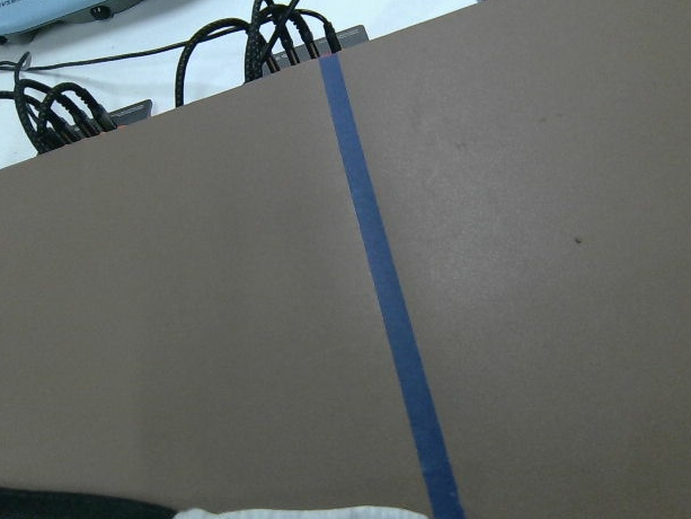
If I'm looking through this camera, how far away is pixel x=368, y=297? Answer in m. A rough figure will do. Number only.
0.21
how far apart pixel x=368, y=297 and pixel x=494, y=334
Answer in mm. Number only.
51
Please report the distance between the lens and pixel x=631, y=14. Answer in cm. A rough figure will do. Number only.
24
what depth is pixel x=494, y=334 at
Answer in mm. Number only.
196
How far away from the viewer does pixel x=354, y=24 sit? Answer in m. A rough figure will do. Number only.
0.42
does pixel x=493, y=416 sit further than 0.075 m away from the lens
yes
